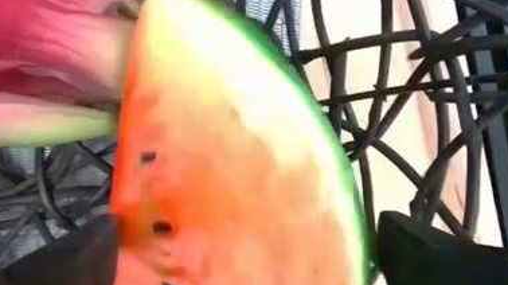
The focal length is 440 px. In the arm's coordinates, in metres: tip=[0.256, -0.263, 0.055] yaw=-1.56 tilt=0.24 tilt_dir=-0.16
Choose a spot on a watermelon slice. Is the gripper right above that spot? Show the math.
Watermelon slice: at (235, 207)
Going straight down, the gripper lands at: (247, 233)
Offset right in the image: about -0.005 m
Offset up in the image: about 0.010 m
Image right, in the arm's axes = (cos(yaw), sin(yaw)) = (cos(-1.56), sin(-1.56)) = (0.011, -1.000)
Image up, in the arm's axes = (-sin(yaw), cos(yaw)) = (1.000, 0.011)
Move = offset right * image right + offset up * image up = -0.005 * (0.011, -1.000) + 0.010 * (1.000, 0.011) = (0.010, 0.005) m
Target = tip + move = (0.256, -0.263) + (0.010, 0.005) = (0.266, -0.258) m
Length of the move = sqrt(0.010^2 + 0.005^2) = 0.011 m
Lined up (within 0.02 m)? 0.011 < 0.02, so yes
